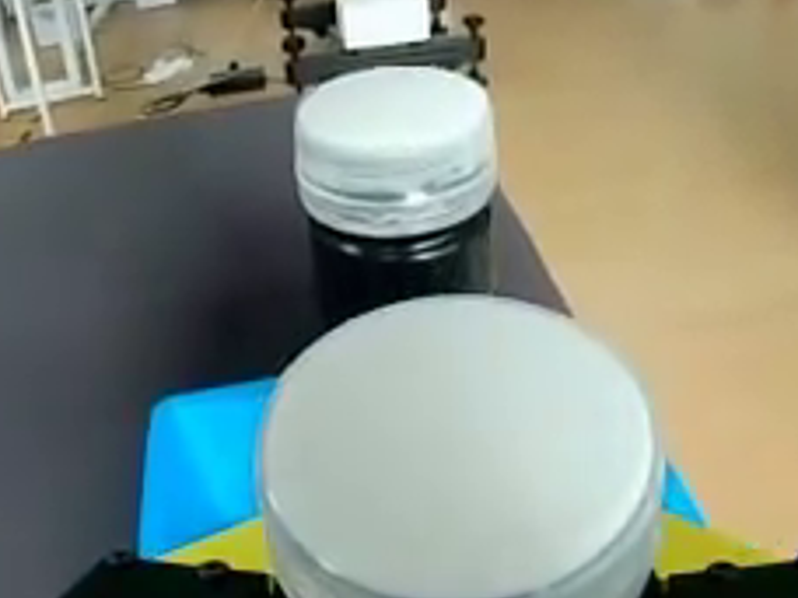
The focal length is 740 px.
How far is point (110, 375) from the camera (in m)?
0.35
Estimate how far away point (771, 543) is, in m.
1.10
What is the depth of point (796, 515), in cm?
114.5
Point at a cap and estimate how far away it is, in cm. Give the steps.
Pixel: (390, 141)
Endpoints: (295, 153), (495, 153)
Size in pixels = 495 − 295 = 200 px
Actual size ≈ 3.8 cm
Depth = focal length × actual size / size in pixels = 740 × 3.8 / 200 = 14.1 cm
